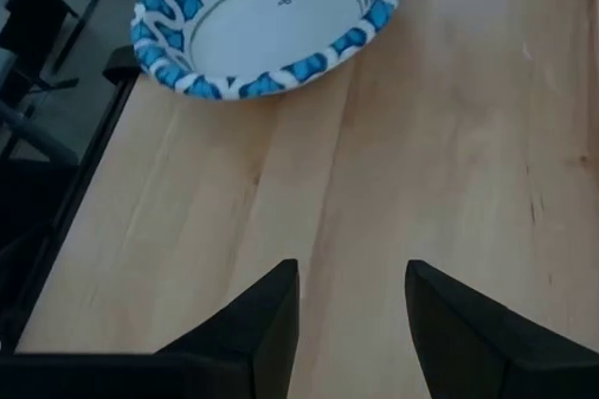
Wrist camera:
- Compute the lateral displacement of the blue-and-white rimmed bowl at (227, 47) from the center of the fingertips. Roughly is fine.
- Left by 0.08 m.
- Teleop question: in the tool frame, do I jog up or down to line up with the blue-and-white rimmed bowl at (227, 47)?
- Up.
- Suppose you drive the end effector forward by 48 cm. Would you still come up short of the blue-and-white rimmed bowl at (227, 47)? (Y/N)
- N.
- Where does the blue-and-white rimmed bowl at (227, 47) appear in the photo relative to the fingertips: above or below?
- Above.
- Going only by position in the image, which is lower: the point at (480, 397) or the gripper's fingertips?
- The point at (480, 397).
